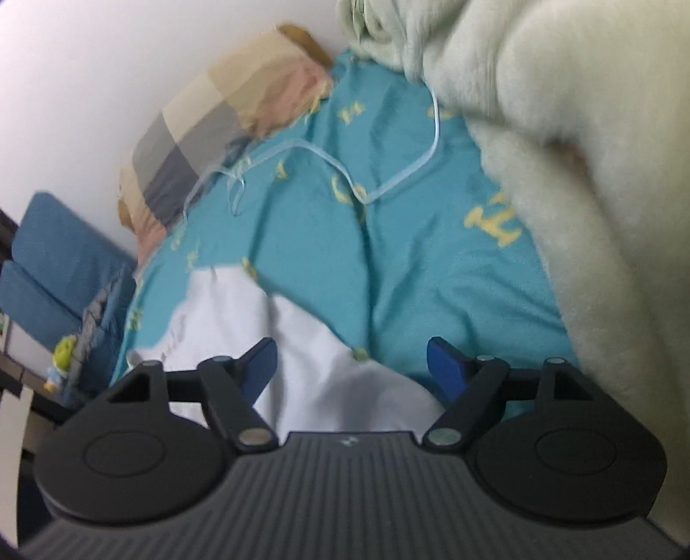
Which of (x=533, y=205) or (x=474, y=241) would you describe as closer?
(x=533, y=205)

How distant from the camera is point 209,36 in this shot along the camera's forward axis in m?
0.717

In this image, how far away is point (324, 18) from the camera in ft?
2.556

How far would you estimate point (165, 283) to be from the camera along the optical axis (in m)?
0.521

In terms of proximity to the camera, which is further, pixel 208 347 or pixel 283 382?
pixel 208 347

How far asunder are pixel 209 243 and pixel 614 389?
50.5 centimetres

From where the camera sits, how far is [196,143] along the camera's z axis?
0.691 meters

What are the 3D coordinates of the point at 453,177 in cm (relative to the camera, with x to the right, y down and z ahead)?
(8.7, -8.2, 24.1)

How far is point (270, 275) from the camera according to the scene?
317 mm

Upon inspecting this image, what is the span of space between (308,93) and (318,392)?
24.98 inches

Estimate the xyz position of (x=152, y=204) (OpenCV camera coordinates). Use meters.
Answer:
(-0.506, -0.192, 0.726)

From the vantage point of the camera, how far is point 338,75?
0.598 m

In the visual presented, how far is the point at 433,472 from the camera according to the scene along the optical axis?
4.9 centimetres

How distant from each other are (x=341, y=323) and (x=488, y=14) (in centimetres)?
20.2

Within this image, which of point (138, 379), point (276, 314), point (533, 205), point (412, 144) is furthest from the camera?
point (412, 144)

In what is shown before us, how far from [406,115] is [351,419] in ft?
1.052

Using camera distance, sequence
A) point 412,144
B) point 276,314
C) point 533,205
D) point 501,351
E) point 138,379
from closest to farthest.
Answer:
point 138,379
point 533,205
point 501,351
point 276,314
point 412,144

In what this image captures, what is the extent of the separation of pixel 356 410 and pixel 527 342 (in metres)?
0.101

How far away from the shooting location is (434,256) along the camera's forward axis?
0.728 ft

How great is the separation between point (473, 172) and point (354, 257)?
118 millimetres

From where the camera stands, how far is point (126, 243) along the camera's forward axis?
3.454 feet

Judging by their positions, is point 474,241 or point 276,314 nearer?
point 474,241

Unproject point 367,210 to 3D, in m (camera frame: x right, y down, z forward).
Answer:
(0.021, -0.064, 0.295)
